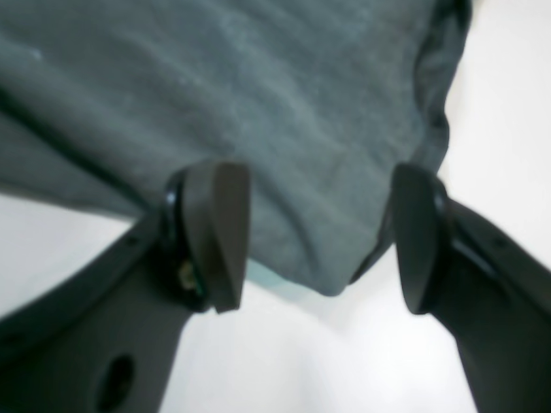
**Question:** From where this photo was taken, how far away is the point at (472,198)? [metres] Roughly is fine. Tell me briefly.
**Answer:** Seen from the camera, the point at (472,198) lies at a depth of 0.21 metres.

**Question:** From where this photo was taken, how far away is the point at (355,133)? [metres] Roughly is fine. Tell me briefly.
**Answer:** Seen from the camera, the point at (355,133) lies at a depth of 0.19 metres.

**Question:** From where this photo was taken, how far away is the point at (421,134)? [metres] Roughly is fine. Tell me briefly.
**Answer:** Seen from the camera, the point at (421,134) lies at a depth of 0.20 metres.

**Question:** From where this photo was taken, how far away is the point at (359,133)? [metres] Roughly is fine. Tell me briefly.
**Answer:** Seen from the camera, the point at (359,133) lies at a depth of 0.19 metres.

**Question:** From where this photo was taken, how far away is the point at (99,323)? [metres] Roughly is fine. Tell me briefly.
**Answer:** Seen from the camera, the point at (99,323) lies at a depth of 0.06 metres.

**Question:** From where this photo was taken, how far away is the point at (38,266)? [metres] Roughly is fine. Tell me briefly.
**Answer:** Seen from the camera, the point at (38,266) lies at a depth of 0.18 metres.

